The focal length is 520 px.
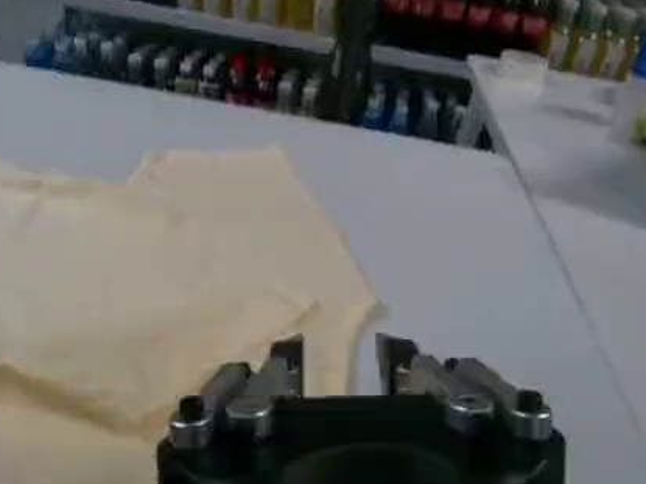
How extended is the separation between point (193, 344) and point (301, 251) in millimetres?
141

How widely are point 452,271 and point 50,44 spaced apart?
1470 mm

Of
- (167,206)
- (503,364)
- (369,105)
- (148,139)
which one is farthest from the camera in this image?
(369,105)

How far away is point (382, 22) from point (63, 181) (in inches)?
42.98

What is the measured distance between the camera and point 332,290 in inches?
16.67

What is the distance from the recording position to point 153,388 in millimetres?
320

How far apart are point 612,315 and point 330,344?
26.5 cm

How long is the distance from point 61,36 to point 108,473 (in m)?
1.590

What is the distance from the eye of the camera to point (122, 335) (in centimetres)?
35.0

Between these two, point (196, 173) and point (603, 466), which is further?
point (196, 173)

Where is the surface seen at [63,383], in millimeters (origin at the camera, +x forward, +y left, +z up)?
(313, 158, -86)

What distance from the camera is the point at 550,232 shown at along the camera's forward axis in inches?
22.05

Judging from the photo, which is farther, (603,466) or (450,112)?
(450,112)

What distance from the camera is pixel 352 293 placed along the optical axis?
0.423 metres

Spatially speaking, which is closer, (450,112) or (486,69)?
(486,69)

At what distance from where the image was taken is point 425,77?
5.109 ft

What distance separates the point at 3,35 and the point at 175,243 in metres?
1.365

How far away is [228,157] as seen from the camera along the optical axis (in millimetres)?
581

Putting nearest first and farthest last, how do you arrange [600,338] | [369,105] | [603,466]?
1. [603,466]
2. [600,338]
3. [369,105]

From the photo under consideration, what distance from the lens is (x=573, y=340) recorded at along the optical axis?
41.7 centimetres

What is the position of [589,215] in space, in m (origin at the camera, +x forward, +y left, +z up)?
(0.607, -0.318, 0.031)

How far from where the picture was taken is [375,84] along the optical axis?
5.029ft

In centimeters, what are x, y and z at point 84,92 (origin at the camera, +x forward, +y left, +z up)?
(66.8, 30.7, 19.3)
